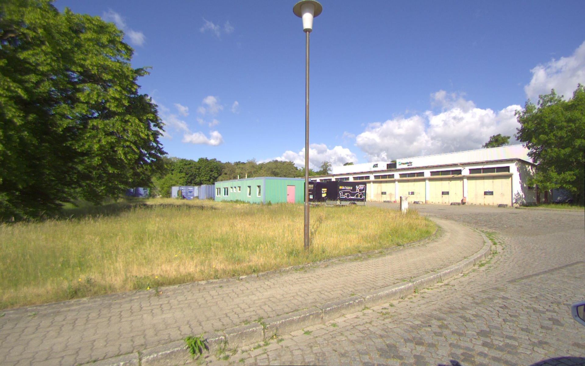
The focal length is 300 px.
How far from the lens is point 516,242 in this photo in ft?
31.2

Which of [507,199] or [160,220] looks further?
[507,199]

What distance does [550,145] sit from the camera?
34.0 m

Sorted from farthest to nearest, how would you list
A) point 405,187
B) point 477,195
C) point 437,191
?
1. point 405,187
2. point 437,191
3. point 477,195

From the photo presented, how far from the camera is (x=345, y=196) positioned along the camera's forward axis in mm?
24978

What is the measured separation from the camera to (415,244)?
827 cm

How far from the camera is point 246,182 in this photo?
34.5m

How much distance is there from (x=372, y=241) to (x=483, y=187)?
39120 mm

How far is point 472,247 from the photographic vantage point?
7.93 metres

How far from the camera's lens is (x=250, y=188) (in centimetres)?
3362

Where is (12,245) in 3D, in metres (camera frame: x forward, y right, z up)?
(5.36, -5.03, -1.02)

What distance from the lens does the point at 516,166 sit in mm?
36758

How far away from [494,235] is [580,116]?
29.0 meters

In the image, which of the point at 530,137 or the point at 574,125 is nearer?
the point at 574,125

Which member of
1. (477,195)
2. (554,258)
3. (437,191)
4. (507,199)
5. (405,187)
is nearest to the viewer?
(554,258)

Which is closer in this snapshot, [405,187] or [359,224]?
[359,224]

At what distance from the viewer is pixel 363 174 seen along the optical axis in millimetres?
59188

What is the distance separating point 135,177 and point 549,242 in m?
18.7

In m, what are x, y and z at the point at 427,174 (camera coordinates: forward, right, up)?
(46.28, 20.39, 1.57)

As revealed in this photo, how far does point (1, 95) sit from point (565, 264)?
15.2m

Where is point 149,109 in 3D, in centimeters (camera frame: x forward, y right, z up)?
(1723, -836, 415)

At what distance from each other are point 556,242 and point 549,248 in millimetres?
1387

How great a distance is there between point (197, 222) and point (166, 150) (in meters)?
6.61
